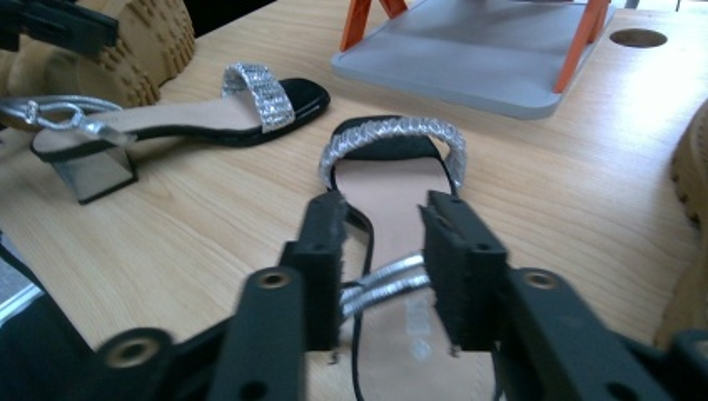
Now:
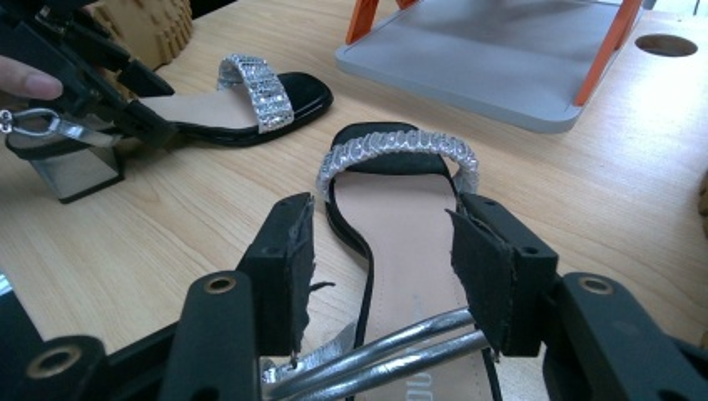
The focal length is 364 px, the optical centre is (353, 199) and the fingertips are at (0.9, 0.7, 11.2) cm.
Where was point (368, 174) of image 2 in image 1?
[365, 161]
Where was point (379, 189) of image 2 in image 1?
[377, 173]
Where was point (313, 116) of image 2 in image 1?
[312, 115]
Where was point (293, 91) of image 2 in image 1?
[292, 93]
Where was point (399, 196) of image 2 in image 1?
[395, 178]
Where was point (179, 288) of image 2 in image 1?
[194, 270]
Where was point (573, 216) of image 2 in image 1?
[557, 188]
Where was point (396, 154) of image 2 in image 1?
[390, 139]
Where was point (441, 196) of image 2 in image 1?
[434, 176]
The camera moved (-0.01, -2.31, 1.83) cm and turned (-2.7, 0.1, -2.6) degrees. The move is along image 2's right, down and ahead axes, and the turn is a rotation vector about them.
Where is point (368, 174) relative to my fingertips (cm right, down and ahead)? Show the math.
Match in image 1: (365, 161)
Lens distortion: small
Without the rotation = (365, 161) rotated by (2.7, -0.1, 2.6) degrees = (367, 144)
Shift in y = 144 - 174 = -30 px
Pixels from centre = 144 - 199 = -55 px
Depth = (focal length × move down - pixels from centre × move ahead) / shift = (364 × (-2.31) - (-55) × 1.83) / (-30) = (-840.84 - (-100.65)) / (-30) = -740.19 / (-30) = 24.7 cm
Right of the camera = (x - centre x) × depth / focal length = (368 - 353) × 24.7 / 364 = 1.0 cm
Down from the camera = (y - centre y) × depth / focal length = (174 - 199) × 24.7 / 364 = -1.7 cm
From the fingertips = (right, down, depth) - fingertips = (1.0, -1.7, 24.7) - (0.9, 0.7, 11.2) = (0.1, -2.4, 13.5) cm
Would the fingertips close on that exact spot? no
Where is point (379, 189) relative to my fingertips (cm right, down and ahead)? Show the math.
Match in image 1: (377, 173)
Lens distortion: small
Without the rotation = (377, 173) rotated by (2.7, -0.1, 2.6) degrees = (378, 157)
Shift in y = 157 - 189 = -32 px
Pixels from centre = 157 - 199 = -42 px
Depth = (focal length × move down - pixels from centre × move ahead) / shift = (364 × (-2.31) - (-42) × 1.83) / (-32) = (-840.84 - (-76.86)) / (-32) = -763.98 / (-32) = 23.9 cm
Right of the camera = (x - centre x) × depth / focal length = (379 - 353) × 23.9 / 364 = 1.7 cm
Down from the camera = (y - centre y) × depth / focal length = (189 - 199) × 23.9 / 364 = -0.7 cm
From the fingertips = (right, down, depth) - fingertips = (1.7, -0.7, 23.9) - (0.9, 0.7, 11.2) = (0.8, -1.4, 12.7) cm
Would the fingertips close on that exact spot? no
